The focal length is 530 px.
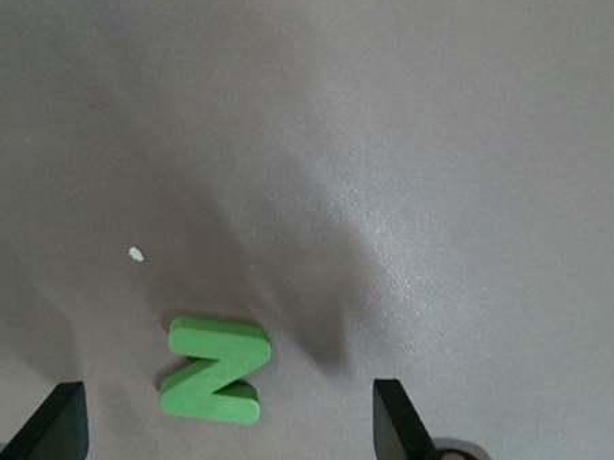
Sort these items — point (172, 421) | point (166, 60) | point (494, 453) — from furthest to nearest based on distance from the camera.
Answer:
point (494, 453) > point (172, 421) > point (166, 60)

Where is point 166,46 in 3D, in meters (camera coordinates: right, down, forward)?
(-0.040, -0.052, 0.145)

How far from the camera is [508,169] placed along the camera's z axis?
0.553 feet

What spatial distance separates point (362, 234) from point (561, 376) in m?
0.087

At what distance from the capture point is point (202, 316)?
0.539 feet

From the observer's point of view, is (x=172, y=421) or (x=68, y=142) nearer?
(x=68, y=142)

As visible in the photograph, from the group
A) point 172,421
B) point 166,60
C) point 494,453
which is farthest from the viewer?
point 494,453

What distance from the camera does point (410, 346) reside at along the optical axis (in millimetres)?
177

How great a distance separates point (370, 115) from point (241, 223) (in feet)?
0.167

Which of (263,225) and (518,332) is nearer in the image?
(263,225)

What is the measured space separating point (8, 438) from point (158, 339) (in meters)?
0.058

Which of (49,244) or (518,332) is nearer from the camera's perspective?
(49,244)

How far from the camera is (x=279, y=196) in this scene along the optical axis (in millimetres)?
160

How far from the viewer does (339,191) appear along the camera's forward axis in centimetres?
16.2

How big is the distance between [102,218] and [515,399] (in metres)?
0.149

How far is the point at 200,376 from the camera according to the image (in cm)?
16.3

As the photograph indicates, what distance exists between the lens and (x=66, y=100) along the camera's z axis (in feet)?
0.472

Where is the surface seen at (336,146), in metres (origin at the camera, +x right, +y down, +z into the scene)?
(0.009, -0.025, 0.159)

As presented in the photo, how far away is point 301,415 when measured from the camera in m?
0.177

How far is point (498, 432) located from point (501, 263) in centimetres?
6.0

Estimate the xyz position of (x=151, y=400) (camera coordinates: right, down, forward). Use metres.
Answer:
(-0.050, 0.055, 0.168)

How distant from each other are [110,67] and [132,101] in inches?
0.44

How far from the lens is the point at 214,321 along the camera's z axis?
0.538 ft
